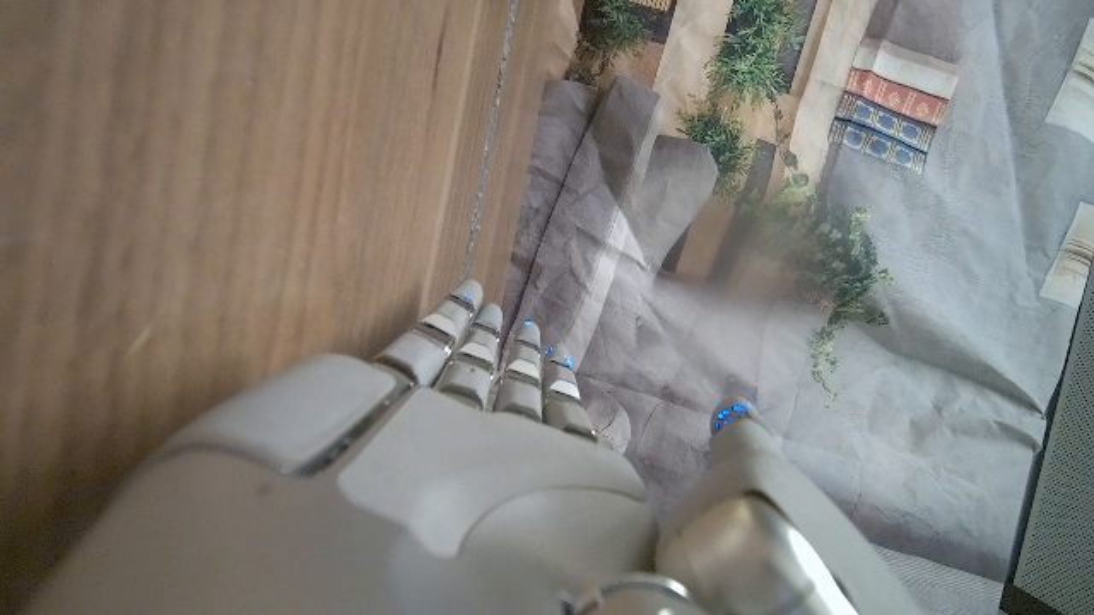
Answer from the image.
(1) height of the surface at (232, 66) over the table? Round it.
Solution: 0 centimeters
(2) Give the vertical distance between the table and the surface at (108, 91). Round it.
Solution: 0 centimeters
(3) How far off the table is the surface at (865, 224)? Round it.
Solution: 47 centimeters
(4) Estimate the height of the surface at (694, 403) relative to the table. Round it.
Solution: 30 centimeters
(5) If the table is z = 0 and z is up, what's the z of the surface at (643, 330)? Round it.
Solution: 21 centimeters
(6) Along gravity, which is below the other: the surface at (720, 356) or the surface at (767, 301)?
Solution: The surface at (720, 356)
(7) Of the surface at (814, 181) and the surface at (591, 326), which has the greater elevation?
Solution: The surface at (814, 181)
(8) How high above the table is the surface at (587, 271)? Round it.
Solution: 11 centimeters
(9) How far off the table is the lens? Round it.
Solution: 7 centimeters
